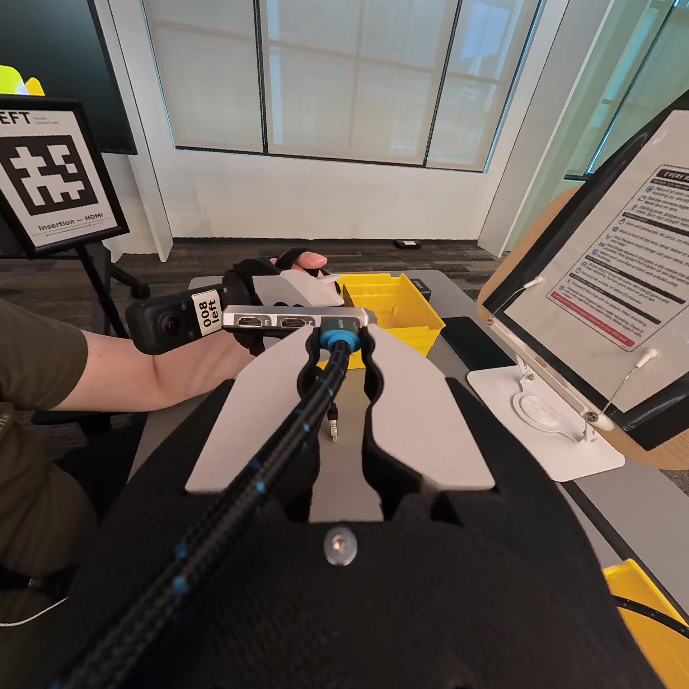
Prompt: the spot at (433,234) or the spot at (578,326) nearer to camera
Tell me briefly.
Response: Pretty sure it's the spot at (578,326).

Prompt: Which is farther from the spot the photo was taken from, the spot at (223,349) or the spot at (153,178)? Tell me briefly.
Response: The spot at (153,178).

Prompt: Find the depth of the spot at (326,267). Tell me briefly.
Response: It's about 259.4 cm away.

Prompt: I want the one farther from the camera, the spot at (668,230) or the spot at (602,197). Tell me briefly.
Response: The spot at (602,197) is deeper.

